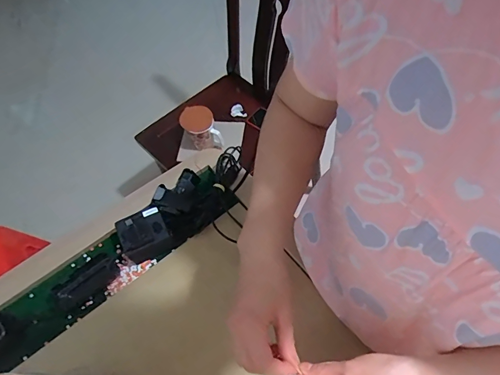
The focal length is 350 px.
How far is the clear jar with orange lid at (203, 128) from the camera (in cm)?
107.7
